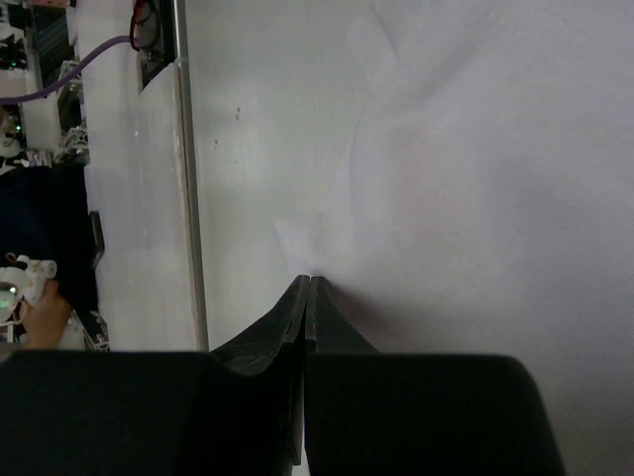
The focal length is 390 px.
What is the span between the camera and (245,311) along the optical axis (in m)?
0.282

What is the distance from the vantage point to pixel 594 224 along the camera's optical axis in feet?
0.313

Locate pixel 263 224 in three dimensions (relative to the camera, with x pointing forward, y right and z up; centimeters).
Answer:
(24.9, -4.0, 0.7)

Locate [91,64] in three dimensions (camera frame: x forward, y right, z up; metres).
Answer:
(0.629, -0.383, 0.278)

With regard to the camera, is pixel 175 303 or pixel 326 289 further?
pixel 175 303

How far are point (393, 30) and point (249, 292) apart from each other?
0.627 ft

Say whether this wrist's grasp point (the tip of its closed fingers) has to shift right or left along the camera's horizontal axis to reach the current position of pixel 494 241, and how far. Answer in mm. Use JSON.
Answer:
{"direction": "right", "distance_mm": 56}

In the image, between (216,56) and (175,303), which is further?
(175,303)

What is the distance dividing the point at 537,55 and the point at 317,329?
9.5 centimetres

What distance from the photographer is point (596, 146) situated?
0.310 feet

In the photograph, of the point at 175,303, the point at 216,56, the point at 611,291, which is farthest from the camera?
the point at 175,303

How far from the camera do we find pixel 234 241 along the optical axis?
284 millimetres

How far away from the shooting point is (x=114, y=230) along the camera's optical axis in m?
0.614

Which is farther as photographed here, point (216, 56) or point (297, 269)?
point (216, 56)

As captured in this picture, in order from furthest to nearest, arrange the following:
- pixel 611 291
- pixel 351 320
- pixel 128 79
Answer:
1. pixel 128 79
2. pixel 351 320
3. pixel 611 291

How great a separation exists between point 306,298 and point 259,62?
17.2cm

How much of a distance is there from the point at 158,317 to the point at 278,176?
31.2 cm

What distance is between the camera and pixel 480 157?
4.61 inches

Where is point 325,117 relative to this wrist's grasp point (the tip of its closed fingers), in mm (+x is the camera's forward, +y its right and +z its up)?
(41, 6, 77)

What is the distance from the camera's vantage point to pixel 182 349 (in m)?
0.394

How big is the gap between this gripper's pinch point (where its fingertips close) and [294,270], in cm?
2.2

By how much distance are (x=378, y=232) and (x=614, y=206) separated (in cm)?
7.0

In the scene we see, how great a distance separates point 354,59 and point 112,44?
43.0cm

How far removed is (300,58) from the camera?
0.658 ft

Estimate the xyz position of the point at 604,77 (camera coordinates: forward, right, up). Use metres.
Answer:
(0.093, 0.067, 0.038)

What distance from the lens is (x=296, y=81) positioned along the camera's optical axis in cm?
20.5

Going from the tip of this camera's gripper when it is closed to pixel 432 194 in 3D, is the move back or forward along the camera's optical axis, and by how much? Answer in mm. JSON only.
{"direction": "back", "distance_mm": 20}
